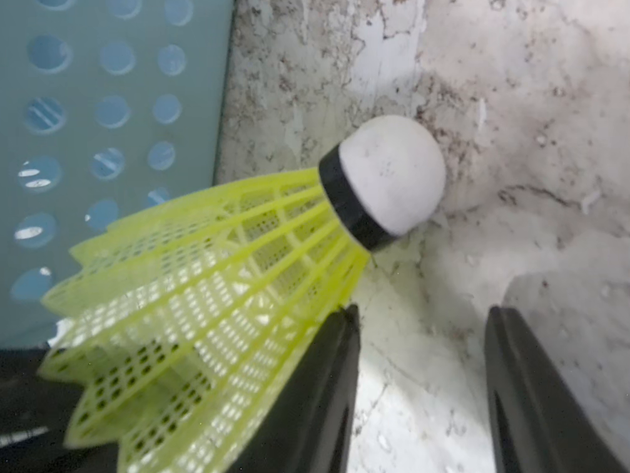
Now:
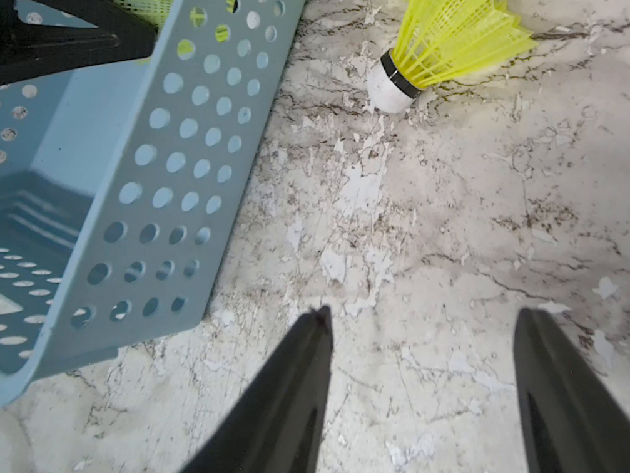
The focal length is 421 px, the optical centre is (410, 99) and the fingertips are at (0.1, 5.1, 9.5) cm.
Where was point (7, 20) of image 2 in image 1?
out of view
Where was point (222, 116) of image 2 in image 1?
out of view
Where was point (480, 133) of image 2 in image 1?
out of view
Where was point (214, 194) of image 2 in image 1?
[163, 93]
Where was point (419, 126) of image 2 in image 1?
out of view
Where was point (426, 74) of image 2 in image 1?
out of view
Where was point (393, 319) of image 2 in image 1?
[450, 289]
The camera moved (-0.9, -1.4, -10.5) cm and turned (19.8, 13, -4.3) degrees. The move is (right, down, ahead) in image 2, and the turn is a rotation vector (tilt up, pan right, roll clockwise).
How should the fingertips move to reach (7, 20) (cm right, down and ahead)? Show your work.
In image 1: out of view, so can't triangulate
Depth by eye ≈ 17.5 cm
Right of the camera ≈ -16.8 cm
Down from the camera ≈ -3.0 cm
From the fingertips = (right, down, depth) - fingertips = (-16.8, -3.0, 17.5) - (0.1, 5.1, 9.5) = (-16.9, -8.1, 8.0) cm
Between the fingers? no
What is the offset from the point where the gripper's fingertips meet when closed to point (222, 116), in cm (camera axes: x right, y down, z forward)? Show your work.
In image 1: out of view, so can't triangulate
Depth by eye ≈ 20.4 cm
Right of the camera = (x - centre x) * depth / focal length = (222 - 410) * 20.4 / 421 = -9.1 cm
Down from the camera = (y - centre y) * depth / focal length = (116 - 99) * 20.4 / 421 = 0.8 cm
From the fingertips = (right, down, depth) - fingertips = (-9.1, 0.8, 20.4) - (0.1, 5.1, 9.5) = (-9.2, -4.3, 10.9) cm
Between the fingers? no
